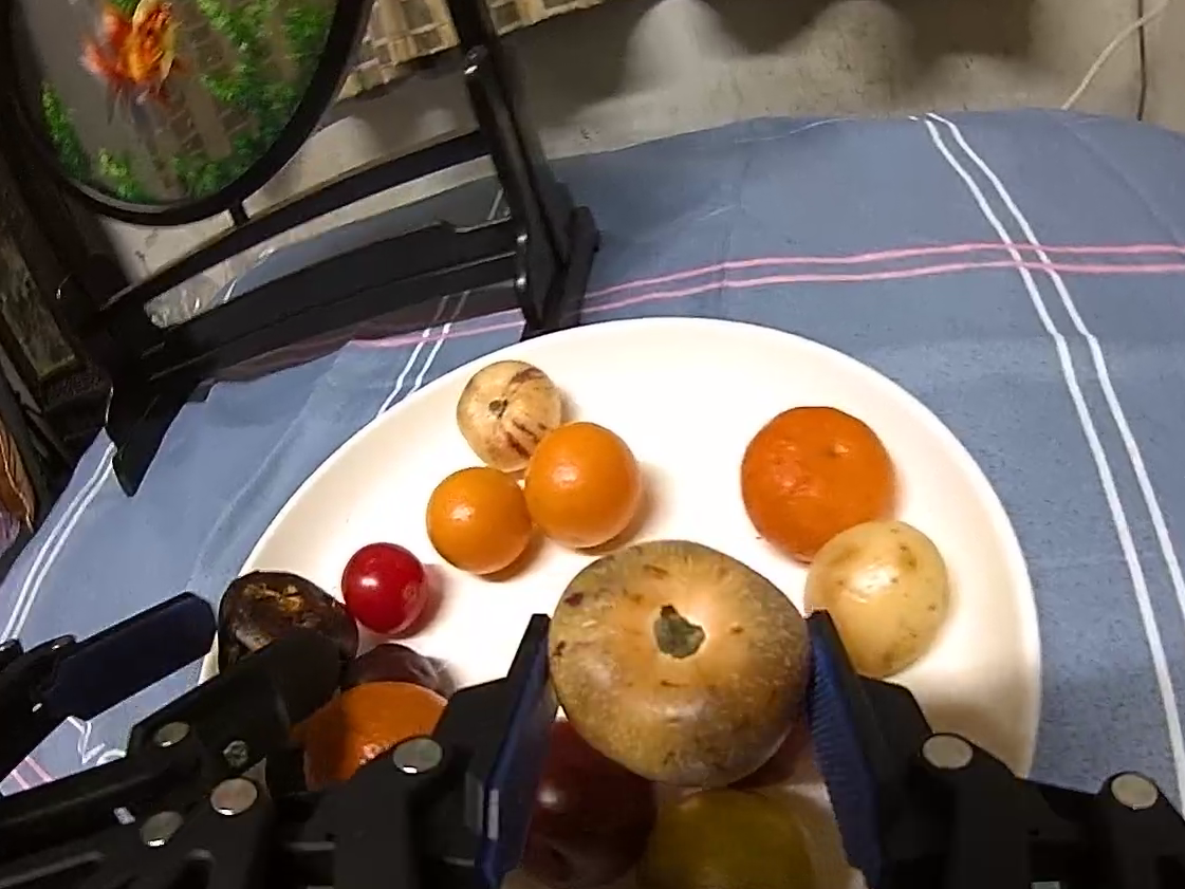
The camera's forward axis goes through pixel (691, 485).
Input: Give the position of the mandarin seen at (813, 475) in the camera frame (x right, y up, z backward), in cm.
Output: [3.4, -0.2, -17.0]
